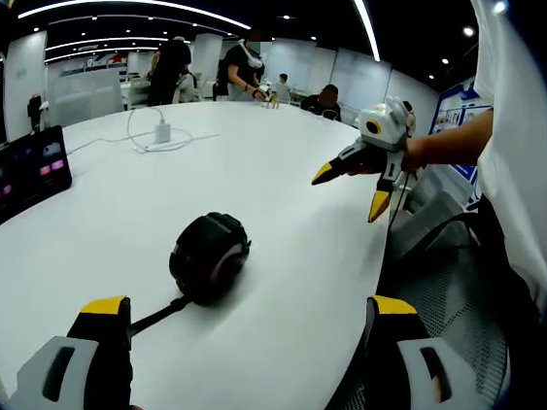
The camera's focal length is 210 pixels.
Along the camera's viewing axis, the spot at [311, 323] is 20 cm out.
Along the camera's viewing axis, the spot at [304, 48] is 476 cm out.
Along the camera's viewing axis, the spot at [363, 283] is 27 cm out.
